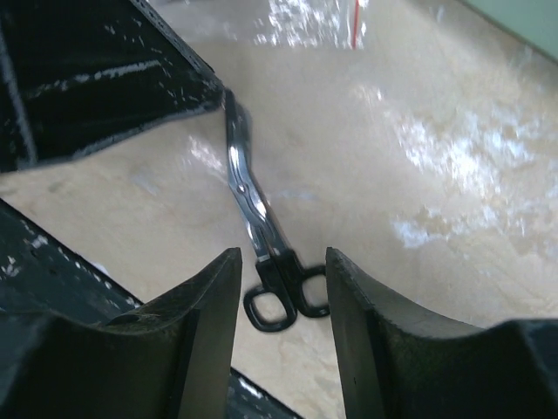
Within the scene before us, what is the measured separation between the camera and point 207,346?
0.086 metres

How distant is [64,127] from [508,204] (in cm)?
20.8

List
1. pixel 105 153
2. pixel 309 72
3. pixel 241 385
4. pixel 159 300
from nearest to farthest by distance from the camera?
pixel 159 300
pixel 309 72
pixel 105 153
pixel 241 385

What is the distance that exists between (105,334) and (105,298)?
0.210m

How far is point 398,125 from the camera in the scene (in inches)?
7.26

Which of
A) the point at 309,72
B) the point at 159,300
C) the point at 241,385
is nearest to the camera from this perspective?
the point at 159,300

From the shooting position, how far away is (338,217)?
0.199 metres

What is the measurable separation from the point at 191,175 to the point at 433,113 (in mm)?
140

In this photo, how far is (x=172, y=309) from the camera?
0.267 feet

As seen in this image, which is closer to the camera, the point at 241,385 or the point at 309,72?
the point at 309,72

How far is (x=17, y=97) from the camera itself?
8.7cm

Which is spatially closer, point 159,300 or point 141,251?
point 159,300

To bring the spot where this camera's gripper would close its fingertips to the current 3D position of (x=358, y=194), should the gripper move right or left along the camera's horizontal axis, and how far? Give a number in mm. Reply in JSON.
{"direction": "right", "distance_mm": 43}

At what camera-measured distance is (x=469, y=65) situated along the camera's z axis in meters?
0.174

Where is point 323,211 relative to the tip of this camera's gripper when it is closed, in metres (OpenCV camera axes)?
(0.023, -0.020, 0.050)

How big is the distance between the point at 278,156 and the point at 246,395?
16.0 centimetres

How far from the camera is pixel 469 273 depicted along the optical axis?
197mm

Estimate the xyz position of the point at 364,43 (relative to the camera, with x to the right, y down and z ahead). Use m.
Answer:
(0.041, -0.089, 0.178)

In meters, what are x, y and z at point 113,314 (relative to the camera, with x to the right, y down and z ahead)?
(-0.114, 0.066, 0.226)

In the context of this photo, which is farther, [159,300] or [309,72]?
[309,72]

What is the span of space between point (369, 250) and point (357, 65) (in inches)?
4.01

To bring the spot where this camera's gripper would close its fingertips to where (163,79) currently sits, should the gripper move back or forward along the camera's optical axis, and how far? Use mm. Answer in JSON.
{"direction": "back", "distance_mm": 30}

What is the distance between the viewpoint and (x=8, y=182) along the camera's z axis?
0.218 m

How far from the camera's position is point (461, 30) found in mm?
171

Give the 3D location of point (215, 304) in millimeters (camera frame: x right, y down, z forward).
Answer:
(-19, 25, 95)

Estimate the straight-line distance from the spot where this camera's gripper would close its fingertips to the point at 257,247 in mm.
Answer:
60

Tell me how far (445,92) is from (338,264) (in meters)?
0.120
